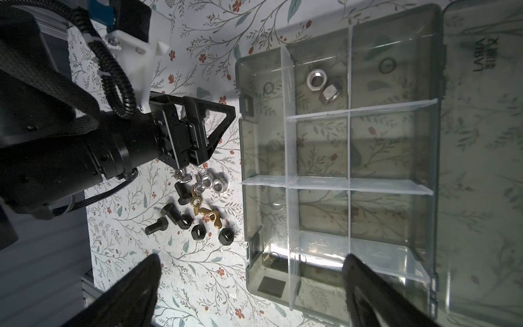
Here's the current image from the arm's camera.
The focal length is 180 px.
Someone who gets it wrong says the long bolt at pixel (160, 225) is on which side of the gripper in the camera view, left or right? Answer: Right
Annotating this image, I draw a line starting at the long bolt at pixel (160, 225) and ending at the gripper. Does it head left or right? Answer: Right
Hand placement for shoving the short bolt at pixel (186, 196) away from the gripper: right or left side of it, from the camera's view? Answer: Right
